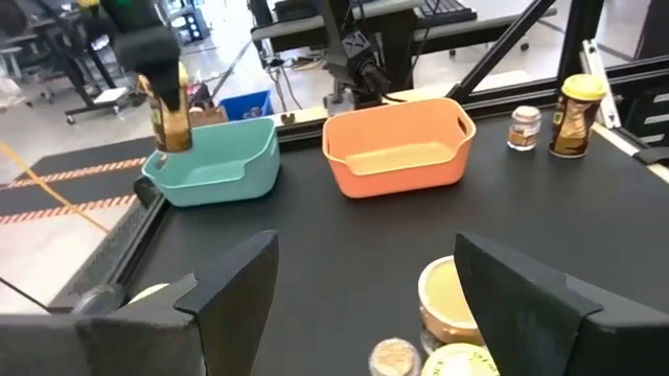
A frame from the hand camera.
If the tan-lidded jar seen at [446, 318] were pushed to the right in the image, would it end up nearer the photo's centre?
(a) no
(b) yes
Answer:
a
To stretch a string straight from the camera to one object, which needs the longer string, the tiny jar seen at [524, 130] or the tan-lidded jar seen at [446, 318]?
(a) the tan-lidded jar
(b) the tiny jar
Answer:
b
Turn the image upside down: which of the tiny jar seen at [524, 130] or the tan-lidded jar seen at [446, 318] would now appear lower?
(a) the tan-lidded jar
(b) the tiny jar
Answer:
b
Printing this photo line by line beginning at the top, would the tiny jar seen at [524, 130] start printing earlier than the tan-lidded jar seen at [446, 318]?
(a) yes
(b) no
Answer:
a
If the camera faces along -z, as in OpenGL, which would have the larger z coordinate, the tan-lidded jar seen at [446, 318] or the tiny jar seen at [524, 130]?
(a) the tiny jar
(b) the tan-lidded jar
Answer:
b
